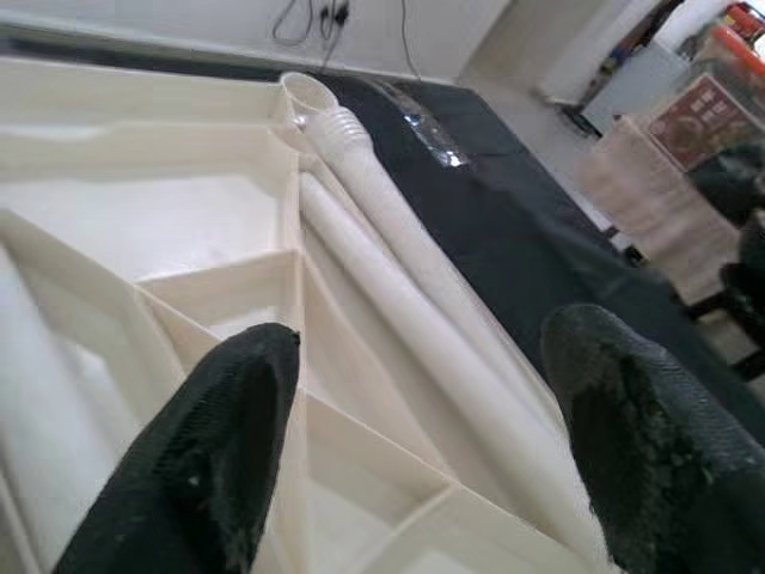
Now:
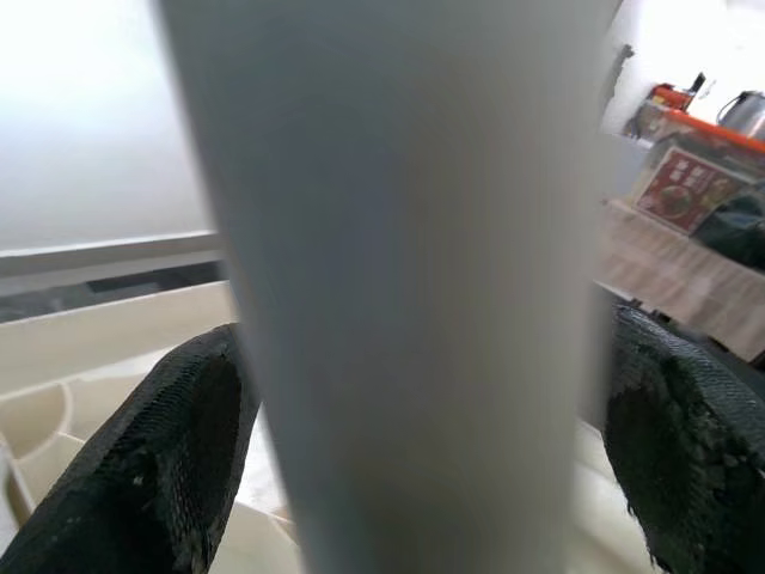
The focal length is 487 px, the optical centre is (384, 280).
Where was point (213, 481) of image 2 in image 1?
on the gripper
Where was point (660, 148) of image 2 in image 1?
[693, 72]
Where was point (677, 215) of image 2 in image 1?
[681, 149]
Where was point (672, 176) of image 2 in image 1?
[693, 105]
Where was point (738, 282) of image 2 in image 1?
[710, 231]
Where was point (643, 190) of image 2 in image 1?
[659, 114]
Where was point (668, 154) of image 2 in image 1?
[699, 81]
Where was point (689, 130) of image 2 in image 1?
[729, 58]
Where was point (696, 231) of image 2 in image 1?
[693, 170]
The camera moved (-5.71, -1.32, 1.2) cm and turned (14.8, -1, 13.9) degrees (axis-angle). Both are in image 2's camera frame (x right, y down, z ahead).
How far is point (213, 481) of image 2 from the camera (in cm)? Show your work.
Same point in image 1: it moves with the camera, so can't triangulate
Depth ≈ 7.1 cm
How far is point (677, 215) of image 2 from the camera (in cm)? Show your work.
Same point in image 1: (681, 149)
Lens distortion: small
Without the rotation = (681, 149) rotated by (-14.8, 1, -13.9) degrees = (653, 211)
Parallax in x = 653 - 677 = -24 px
Pixels from centre = 653 - 384 = 269 px
Depth = (focal length * move right - pixels from centre * move ahead) / parallax = (487 * (-5.71) - 269 * 1.2) / (-24) = (-2780.77 - 322.8) / (-24) = -3103.57 / (-24) = 129.3 cm
